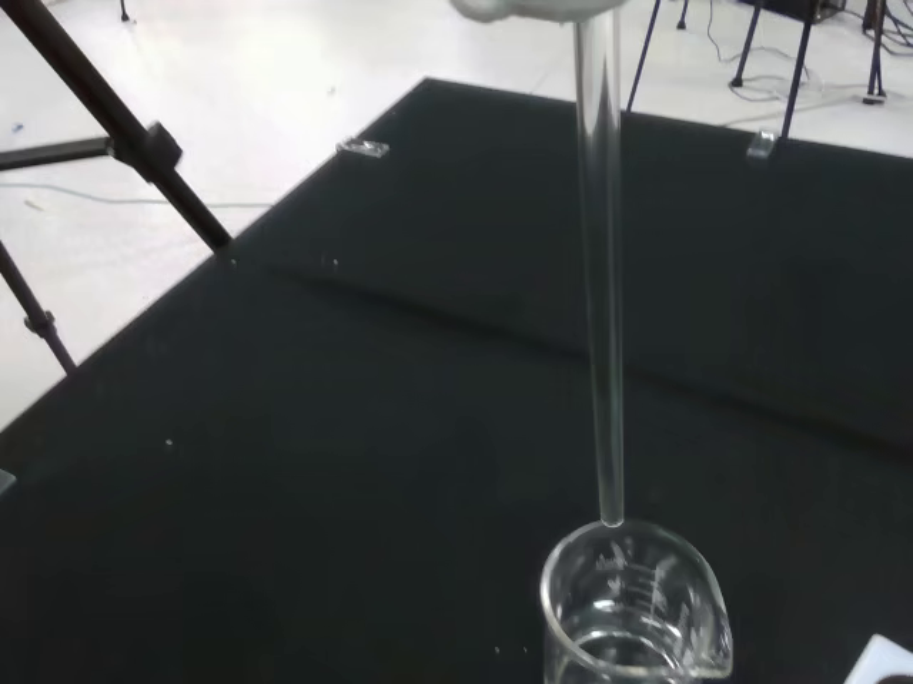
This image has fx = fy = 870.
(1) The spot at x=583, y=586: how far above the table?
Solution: 6.3 centimeters
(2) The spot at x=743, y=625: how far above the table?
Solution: 0.0 centimeters
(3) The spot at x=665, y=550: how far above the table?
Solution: 8.6 centimeters
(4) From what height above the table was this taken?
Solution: 39.0 centimeters
